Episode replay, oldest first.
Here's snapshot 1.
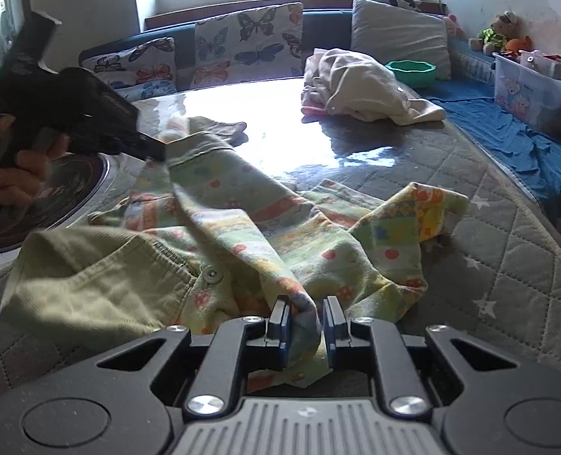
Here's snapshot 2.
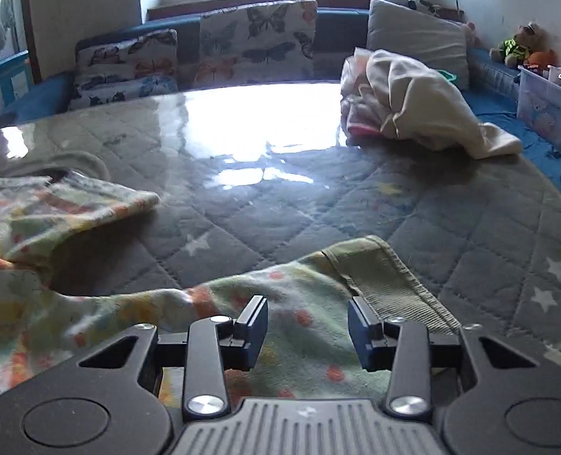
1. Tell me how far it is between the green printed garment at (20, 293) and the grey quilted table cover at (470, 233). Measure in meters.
0.32 m
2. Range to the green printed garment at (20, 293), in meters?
0.17 m
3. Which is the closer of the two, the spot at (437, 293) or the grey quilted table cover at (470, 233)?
The spot at (437, 293)
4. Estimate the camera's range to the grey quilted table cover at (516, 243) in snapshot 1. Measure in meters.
0.25 m
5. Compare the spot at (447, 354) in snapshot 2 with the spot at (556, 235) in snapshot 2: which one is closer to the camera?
The spot at (447, 354) in snapshot 2
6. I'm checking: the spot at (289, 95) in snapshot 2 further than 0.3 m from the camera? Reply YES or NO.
YES
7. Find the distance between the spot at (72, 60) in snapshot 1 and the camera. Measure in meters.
1.77 m
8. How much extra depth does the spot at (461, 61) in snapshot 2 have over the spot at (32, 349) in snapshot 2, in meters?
1.36 m
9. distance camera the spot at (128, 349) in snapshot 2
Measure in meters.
0.08 m
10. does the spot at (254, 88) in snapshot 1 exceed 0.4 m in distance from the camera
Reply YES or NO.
YES
